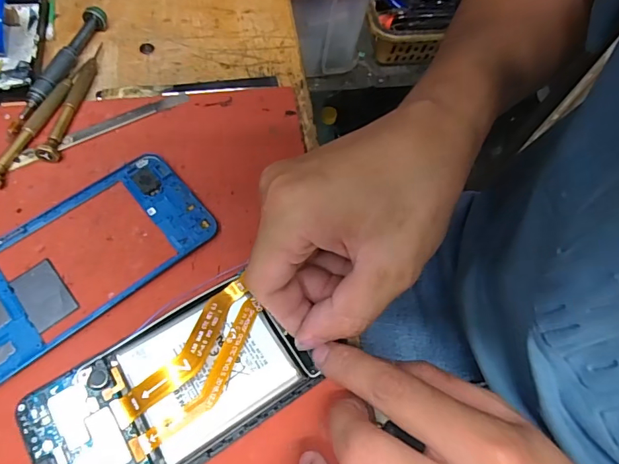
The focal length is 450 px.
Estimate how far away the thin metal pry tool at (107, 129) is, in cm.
29.9
